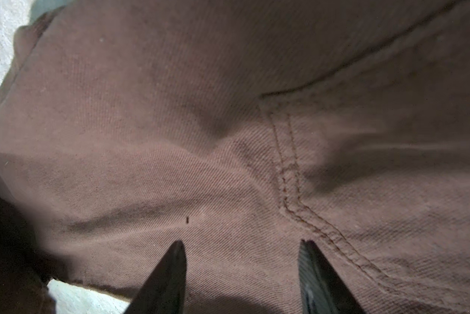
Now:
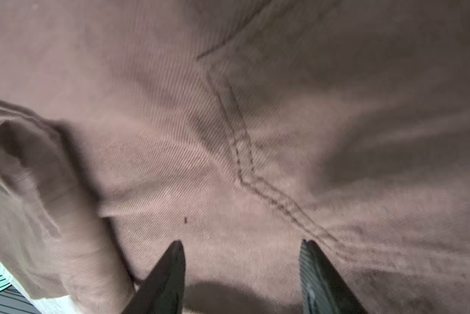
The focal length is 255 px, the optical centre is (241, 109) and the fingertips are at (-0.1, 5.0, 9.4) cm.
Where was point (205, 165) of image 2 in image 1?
[244, 187]
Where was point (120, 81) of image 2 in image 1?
[172, 110]
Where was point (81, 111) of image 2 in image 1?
[125, 134]
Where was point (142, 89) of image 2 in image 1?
[193, 118]
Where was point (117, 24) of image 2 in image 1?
[186, 61]
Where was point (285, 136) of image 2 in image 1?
[337, 169]
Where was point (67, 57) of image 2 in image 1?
[125, 87]
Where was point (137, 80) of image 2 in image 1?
[190, 110]
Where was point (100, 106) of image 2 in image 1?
[146, 131]
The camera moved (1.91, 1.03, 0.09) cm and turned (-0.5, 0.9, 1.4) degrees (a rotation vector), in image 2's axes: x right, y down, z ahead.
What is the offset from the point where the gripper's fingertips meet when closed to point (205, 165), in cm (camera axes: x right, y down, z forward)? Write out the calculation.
Same point in image 1: (244, 187)
Lens distortion: small
Corrected for the turn = (244, 187) rotated by (0.5, -0.9, -1.4) degrees = (242, 185)
Disparity in x = 242 − 205 = 37 px
Pixels from centre = 242 − 241 = 1 px
Depth = (focal length × move right − pixels from centre × move ahead) / disparity = (255 × 1.91 − 1 × 0.09) / 37 = (487.05 − 0.09) / 37 = 486.96 / 37 = 13.2 cm
Right of the camera ≈ -1.8 cm
Down from the camera ≈ 2.7 cm
From the fingertips = (right, down, depth) − fingertips = (-1.8, 2.7, 13.2) − (-0.1, 5.0, 9.4) = (-1.7, -2.3, 3.8) cm
Would the fingertips close on that exact spot? no
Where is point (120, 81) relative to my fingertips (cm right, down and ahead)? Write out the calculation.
Same point in image 1: (172, 110)
Lens distortion: small
Corrected for the turn = (172, 110) rotated by (0.5, -0.9, -1.4) degrees = (168, 110)
Disparity in x = 168 − 120 = 48 px
Pixels from centre = 168 − 241 = -73 px
Depth = (focal length × move right − pixels from centre × move ahead) / disparity = (255 × 1.91 − (-73) × 0.09) / 48 = (487.05 − (-6.57)) / 48 = 493.62 / 48 = 10.3 cm
Right of the camera = (x − centre x) × depth / focal length = (120 − 241) × 10.3 / 255 = -4.9 cm
Down from the camera = (y − centre y) × depth / focal length = (81 − 109) × 10.3 / 255 = -1.1 cm
From the fingertips = (right, down, depth) − fingertips = (-4.9, -1.1, 10.3) − (-0.1, 5.0, 9.4) = (-4.8, -6.1, 0.9) cm
Would the fingertips close on that exact spot? no
